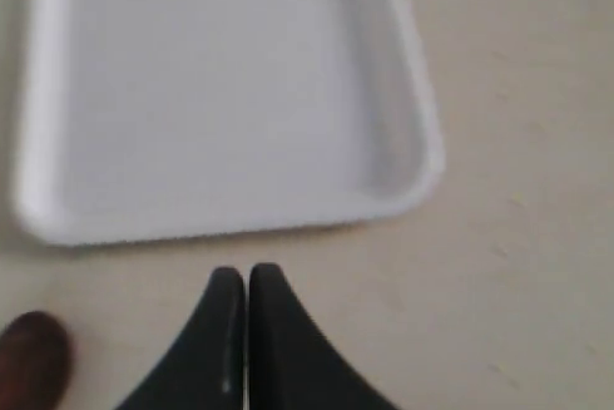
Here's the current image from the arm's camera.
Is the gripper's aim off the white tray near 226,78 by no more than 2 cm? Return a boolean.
true
